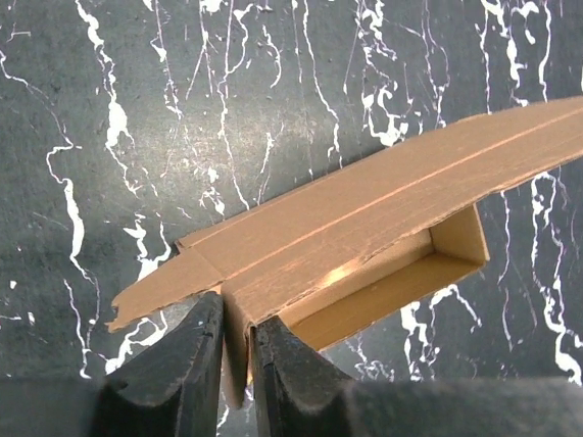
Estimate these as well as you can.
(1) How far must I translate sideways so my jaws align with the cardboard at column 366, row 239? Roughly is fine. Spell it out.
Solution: Four centimetres right.
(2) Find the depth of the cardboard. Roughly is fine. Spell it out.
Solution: Fourteen centimetres.
